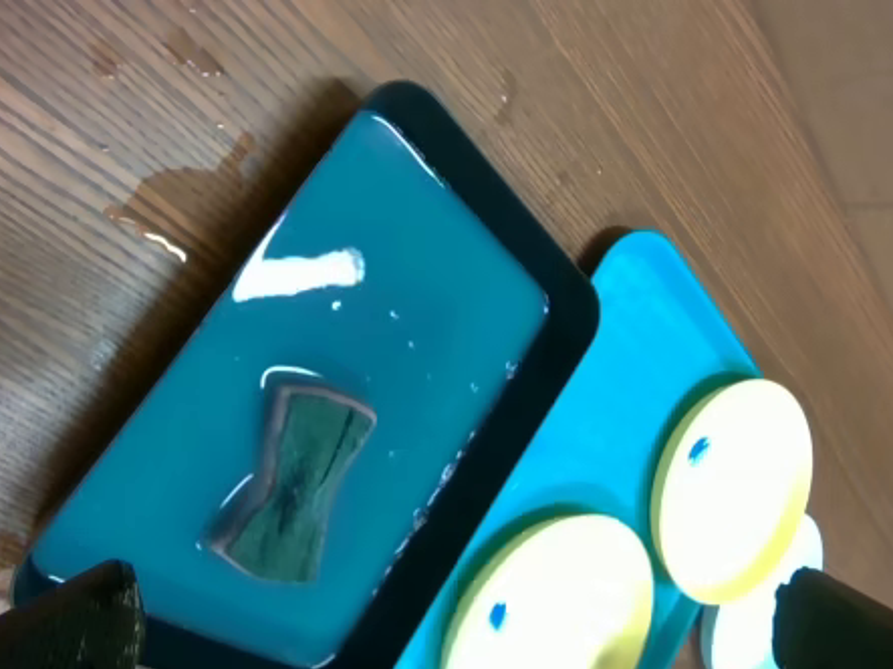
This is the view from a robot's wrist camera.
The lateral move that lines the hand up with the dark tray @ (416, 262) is 2.3 cm left.
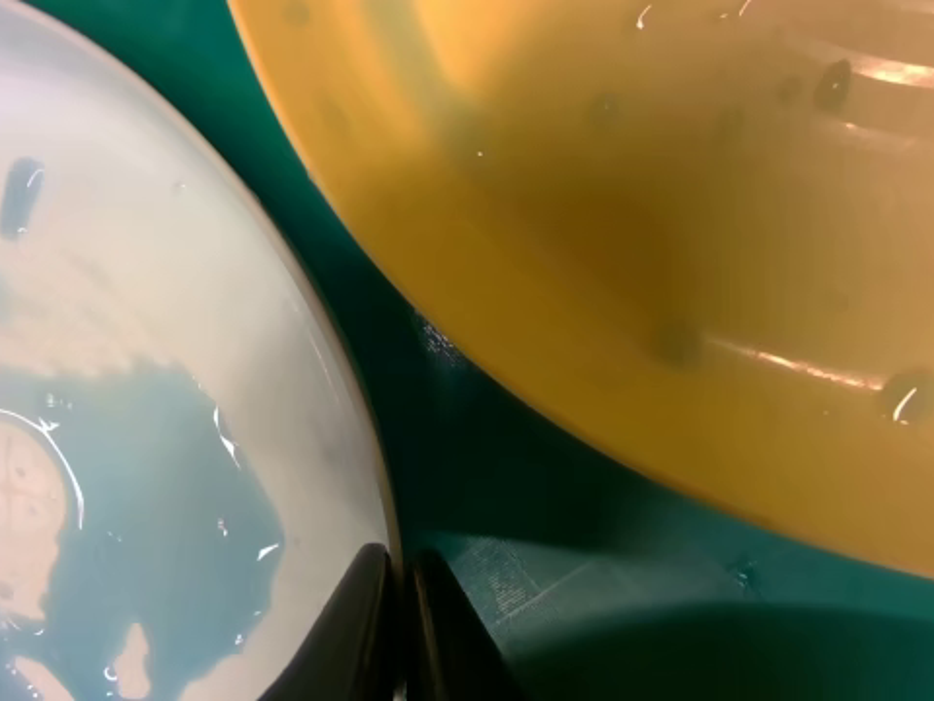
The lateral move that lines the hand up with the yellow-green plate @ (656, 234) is 3.4 cm right.
